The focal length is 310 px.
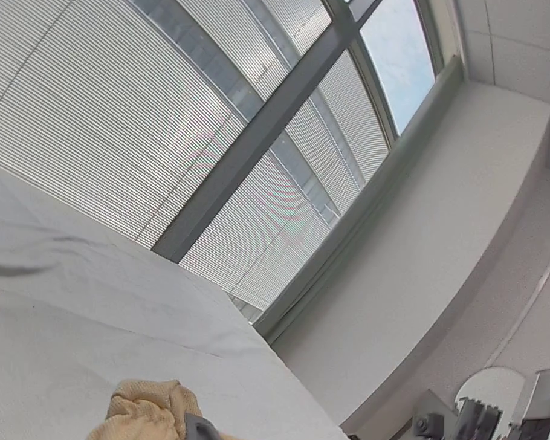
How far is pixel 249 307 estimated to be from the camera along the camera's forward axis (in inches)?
80.33

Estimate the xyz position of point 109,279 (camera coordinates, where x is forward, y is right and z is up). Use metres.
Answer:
(0.713, -0.420, -0.151)

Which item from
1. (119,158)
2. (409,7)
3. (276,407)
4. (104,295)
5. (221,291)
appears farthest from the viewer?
(409,7)

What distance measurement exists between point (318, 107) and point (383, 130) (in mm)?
775

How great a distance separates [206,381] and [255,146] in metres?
1.151

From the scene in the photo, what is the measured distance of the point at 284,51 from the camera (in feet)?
5.113

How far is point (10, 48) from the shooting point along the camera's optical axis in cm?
71.0

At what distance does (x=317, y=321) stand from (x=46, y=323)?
1944 millimetres

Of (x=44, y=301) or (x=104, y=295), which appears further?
(x=104, y=295)

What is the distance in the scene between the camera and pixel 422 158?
92.74 inches

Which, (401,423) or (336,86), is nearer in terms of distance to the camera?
(336,86)

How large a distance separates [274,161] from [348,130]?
62.2cm

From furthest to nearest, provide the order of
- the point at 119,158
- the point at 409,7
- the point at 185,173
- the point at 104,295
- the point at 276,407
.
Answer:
1. the point at 409,7
2. the point at 185,173
3. the point at 119,158
4. the point at 276,407
5. the point at 104,295

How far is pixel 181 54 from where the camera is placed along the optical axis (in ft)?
3.876

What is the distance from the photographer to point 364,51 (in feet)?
5.937

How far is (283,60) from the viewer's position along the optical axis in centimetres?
157.9

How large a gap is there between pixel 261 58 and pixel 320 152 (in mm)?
648

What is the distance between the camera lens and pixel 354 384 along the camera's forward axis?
6.100 ft

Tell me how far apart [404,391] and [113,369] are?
2.364 m

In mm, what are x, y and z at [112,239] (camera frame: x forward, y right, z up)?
(1027, -582, -64)

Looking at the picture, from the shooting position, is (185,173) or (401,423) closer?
(185,173)

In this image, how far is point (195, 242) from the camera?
153.8 centimetres

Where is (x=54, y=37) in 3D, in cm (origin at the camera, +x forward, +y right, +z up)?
(80.7, -68.9, 65.8)
